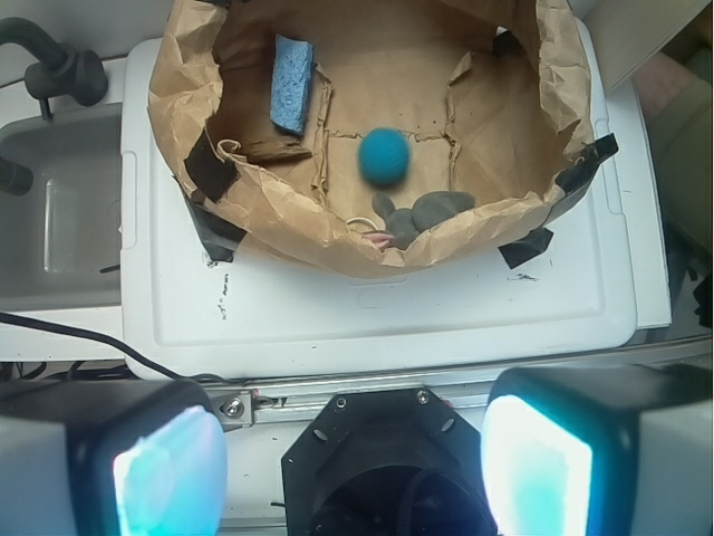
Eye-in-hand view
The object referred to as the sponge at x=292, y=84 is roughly 67 mm long.
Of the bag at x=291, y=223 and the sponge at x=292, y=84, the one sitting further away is the sponge.
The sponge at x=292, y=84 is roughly 30 mm across.
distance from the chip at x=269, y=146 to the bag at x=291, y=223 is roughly 139 mm
